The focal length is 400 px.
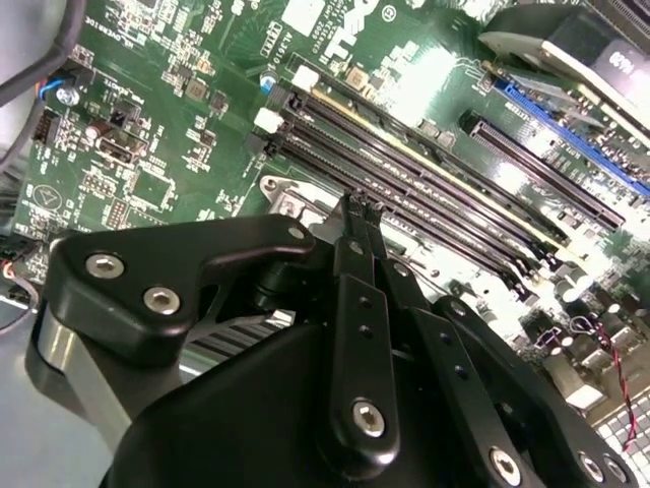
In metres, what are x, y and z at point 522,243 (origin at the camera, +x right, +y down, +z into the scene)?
(0.096, 0.001, 0.193)

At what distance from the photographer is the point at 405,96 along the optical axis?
0.534ft

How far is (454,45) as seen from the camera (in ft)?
0.504

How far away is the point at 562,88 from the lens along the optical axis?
0.335 feet

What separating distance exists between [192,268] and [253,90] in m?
0.102

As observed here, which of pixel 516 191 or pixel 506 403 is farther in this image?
pixel 516 191

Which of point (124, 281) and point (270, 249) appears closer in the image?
point (124, 281)

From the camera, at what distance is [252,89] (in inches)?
6.32

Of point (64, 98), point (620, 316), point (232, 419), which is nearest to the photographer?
point (232, 419)

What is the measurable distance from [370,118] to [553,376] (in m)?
0.187

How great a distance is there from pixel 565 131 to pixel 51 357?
0.182 meters

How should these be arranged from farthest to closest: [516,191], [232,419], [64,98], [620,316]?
[620,316], [516,191], [64,98], [232,419]

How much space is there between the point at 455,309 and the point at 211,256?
2.78 inches

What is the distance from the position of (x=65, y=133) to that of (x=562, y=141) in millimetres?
213

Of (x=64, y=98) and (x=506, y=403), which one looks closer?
(x=506, y=403)

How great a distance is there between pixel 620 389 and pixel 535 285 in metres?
0.085

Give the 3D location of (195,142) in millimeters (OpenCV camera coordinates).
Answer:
(-54, -42, 171)

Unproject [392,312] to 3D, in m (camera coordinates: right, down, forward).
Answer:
(0.019, 0.019, 0.109)

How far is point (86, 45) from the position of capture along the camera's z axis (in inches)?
5.97

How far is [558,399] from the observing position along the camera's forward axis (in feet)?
0.309

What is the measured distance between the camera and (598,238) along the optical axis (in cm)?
19.8

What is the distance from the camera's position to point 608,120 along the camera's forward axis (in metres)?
0.102

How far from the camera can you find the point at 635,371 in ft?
0.684
